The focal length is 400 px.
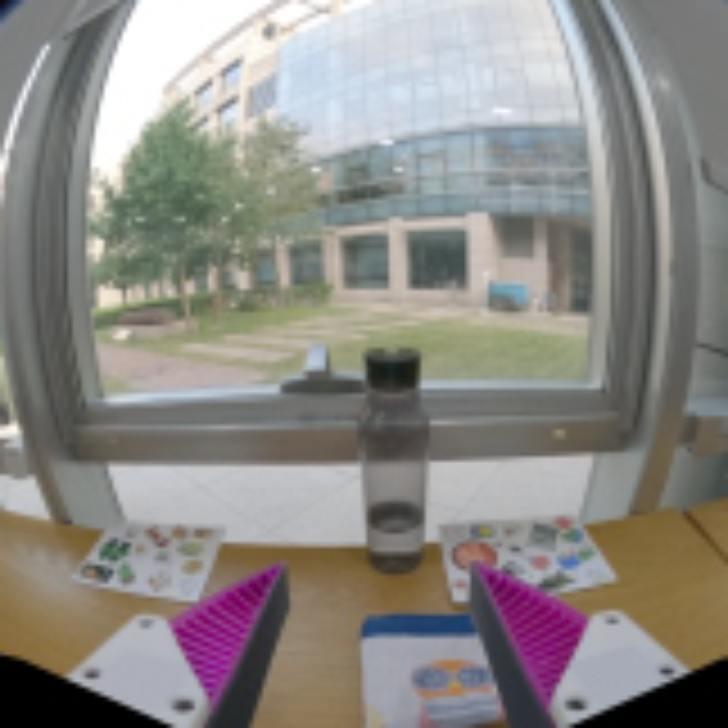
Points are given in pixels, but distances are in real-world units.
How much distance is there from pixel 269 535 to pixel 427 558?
1.62 metres

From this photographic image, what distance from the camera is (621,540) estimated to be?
0.41 meters

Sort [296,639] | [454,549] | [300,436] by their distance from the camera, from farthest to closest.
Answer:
1. [300,436]
2. [454,549]
3. [296,639]

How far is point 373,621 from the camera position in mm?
304

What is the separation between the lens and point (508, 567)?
0.40 metres

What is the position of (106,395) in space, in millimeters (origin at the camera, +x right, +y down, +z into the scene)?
(-435, 39, 564)

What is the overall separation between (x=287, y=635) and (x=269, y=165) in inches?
22.23

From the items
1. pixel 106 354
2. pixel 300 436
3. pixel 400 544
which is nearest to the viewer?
pixel 400 544

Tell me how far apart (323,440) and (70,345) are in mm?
432

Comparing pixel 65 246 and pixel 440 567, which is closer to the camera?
pixel 440 567

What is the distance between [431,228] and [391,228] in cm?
5.3

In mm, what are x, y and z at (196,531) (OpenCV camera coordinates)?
(-240, 230, 489)

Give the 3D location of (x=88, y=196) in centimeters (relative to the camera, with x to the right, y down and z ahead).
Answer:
(-44.4, -29.1, 47.6)

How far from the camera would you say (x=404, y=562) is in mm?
406

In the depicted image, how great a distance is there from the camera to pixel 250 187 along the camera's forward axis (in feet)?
1.59

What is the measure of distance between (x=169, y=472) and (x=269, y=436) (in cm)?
214.9

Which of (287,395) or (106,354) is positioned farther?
(106,354)

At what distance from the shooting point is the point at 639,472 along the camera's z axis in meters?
0.45

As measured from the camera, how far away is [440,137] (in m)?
0.46

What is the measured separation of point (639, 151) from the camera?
0.38 m

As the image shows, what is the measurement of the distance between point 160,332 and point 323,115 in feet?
1.27

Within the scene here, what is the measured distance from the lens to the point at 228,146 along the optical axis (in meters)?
0.47
